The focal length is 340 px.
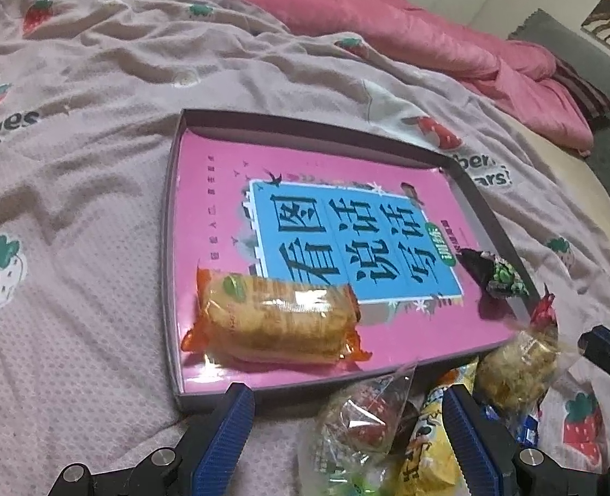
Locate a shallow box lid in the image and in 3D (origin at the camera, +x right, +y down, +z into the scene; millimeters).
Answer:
(178,255), at (-78, 2, 198)

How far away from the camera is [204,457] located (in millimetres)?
71

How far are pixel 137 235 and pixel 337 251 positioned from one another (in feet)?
0.46

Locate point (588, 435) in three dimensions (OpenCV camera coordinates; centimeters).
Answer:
(24.8, 15.7, 18.3)

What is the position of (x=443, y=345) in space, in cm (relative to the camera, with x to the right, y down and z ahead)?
(9.9, 6.9, 22.0)

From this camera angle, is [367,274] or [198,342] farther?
[367,274]

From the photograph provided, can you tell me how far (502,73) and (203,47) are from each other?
932 mm

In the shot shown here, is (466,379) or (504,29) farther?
(504,29)

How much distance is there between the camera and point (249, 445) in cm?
14.4

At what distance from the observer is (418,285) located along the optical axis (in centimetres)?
25.0

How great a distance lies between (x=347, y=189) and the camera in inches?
11.62

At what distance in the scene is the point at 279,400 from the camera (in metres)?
0.15

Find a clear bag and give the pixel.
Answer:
[358,419]

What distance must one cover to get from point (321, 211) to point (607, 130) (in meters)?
1.68

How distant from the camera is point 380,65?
50.2 centimetres

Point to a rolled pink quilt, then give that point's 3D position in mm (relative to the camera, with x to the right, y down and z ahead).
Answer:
(413,30), at (232, -534, 660)

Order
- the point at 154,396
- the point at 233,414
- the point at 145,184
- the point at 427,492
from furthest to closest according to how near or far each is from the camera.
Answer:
the point at 145,184, the point at 154,396, the point at 427,492, the point at 233,414

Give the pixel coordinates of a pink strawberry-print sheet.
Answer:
(58,233)

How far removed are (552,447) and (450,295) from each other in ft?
0.54

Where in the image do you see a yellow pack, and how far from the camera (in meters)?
[427,465], 0.120 meters

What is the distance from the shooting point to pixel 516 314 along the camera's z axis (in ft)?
0.88

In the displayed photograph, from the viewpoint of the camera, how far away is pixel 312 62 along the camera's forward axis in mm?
410

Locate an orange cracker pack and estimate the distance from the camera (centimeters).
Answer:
[274, 326], 16.2 centimeters
